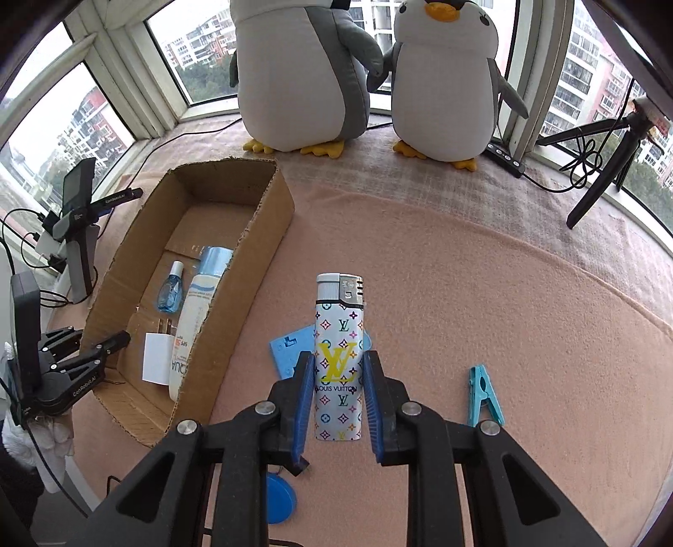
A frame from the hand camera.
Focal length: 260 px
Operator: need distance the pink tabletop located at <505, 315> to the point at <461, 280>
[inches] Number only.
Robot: 2.1
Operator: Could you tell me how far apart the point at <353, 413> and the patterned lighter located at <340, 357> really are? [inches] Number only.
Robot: 1.1
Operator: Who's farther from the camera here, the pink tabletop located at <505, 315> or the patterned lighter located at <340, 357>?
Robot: pink tabletop
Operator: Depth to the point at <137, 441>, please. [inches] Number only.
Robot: 5.0
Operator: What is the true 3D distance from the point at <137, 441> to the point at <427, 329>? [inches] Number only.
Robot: 9.9
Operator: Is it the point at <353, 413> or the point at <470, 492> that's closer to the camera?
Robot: point at <470, 492>
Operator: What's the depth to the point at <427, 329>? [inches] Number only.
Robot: 8.0
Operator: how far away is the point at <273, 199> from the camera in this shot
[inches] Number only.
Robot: 8.1
